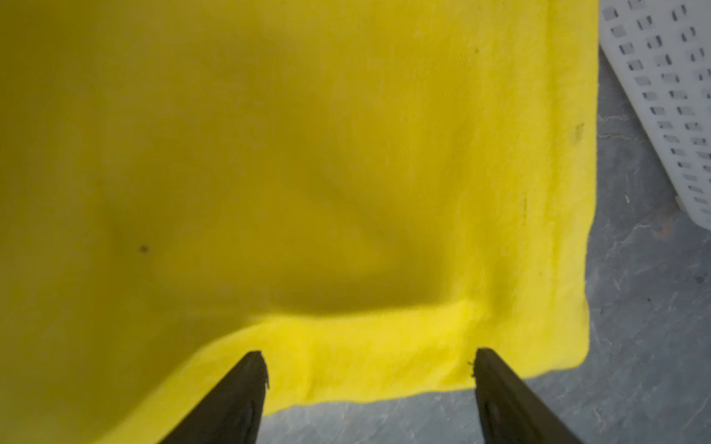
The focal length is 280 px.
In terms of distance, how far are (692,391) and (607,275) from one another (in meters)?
0.158

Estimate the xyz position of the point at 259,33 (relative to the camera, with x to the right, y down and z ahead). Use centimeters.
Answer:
(-3.7, -6.8, 10.5)

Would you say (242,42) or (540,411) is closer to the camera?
(540,411)

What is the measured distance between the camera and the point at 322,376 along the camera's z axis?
0.137 metres

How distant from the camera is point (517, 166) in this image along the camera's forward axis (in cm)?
11.9

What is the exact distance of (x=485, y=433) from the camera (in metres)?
0.089

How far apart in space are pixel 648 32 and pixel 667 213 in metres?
0.145

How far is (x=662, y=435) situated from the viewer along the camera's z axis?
0.234 metres

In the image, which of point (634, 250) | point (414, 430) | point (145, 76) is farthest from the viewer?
point (634, 250)

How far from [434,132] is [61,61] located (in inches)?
5.47

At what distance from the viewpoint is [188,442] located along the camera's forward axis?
6.3 centimetres

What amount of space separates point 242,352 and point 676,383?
0.341 meters

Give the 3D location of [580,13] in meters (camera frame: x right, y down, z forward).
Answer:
(0.104, -0.090, 0.122)

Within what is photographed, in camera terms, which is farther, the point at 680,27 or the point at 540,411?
the point at 680,27

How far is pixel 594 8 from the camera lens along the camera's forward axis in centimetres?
12.4

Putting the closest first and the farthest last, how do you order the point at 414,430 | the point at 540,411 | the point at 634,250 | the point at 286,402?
the point at 540,411
the point at 286,402
the point at 414,430
the point at 634,250

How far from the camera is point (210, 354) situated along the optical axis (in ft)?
0.392

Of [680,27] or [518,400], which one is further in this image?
[680,27]

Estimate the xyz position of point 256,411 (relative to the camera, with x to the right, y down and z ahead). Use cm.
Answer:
(-3.1, 5.6, 9.2)

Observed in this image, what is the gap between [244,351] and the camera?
0.125 m

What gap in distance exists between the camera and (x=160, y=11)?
0.329 ft

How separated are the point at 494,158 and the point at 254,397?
12.2 cm

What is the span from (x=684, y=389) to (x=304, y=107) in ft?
1.203
